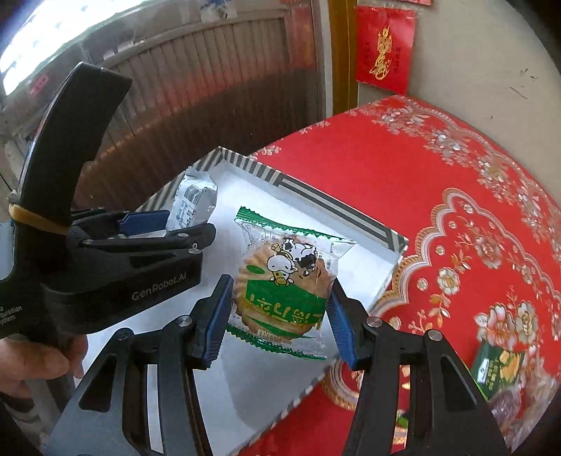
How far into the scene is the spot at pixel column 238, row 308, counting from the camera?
Depth: 103 mm.

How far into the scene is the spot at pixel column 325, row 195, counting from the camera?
Depth: 168 mm.

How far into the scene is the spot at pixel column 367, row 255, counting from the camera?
Depth: 167 mm.

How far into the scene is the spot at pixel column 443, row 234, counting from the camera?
Depth: 173 mm.

